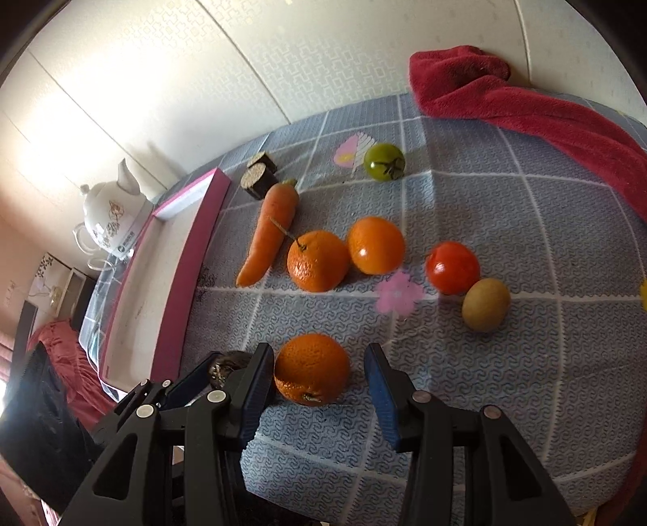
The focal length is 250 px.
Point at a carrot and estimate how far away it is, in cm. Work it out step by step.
Position in the image: (282, 200)
Edges: (254, 231), (282, 241)
Apparent size = sqrt((282 - 254)^2 + (241 - 231)^2) = 30 px
True size ≈ 2.4 cm
Distance from the camera = focal length * true size / apparent size = 250 * 2.4 / 30 = 20.0 cm
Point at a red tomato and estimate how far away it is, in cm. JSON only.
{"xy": [452, 267], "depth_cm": 11.2}
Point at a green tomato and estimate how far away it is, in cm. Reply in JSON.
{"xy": [383, 159], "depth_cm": 16.5}
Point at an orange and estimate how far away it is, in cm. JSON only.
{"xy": [313, 366], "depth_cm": 10.9}
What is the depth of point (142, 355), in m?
0.237
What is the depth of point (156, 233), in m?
0.373
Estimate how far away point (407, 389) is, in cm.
8.1
